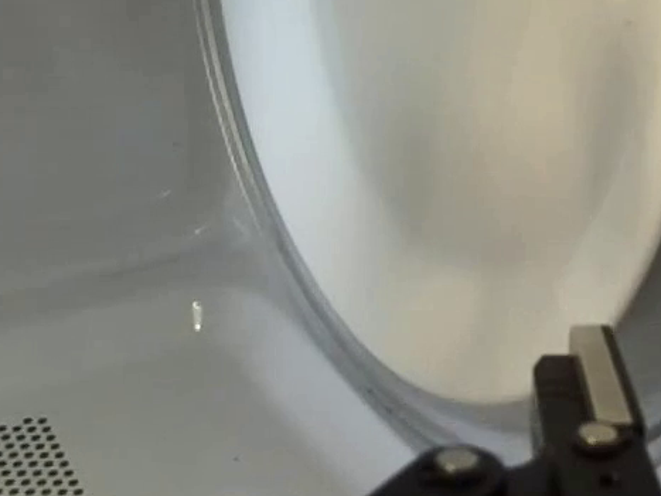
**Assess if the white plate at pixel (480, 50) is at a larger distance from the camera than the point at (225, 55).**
Nope

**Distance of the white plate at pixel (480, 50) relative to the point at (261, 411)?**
160 millimetres

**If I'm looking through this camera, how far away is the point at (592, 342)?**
157 millimetres

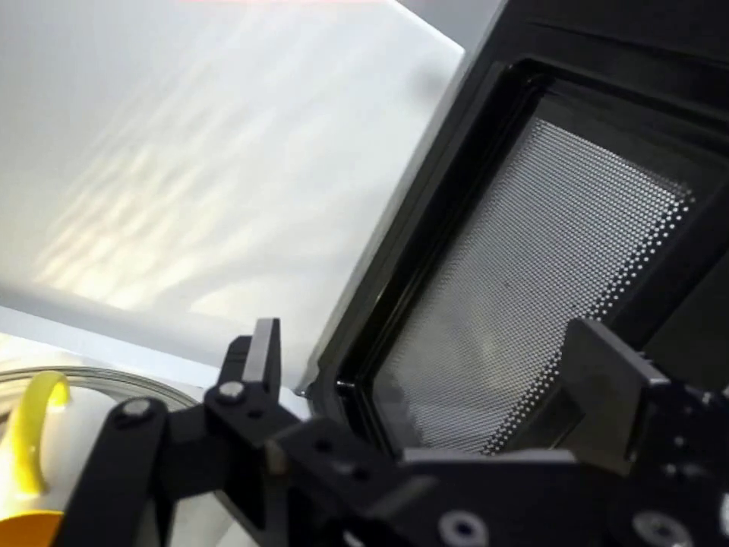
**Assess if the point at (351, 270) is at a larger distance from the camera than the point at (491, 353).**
Yep

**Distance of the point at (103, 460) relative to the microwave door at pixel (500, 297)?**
271 millimetres

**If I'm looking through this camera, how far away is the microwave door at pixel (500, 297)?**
326 millimetres

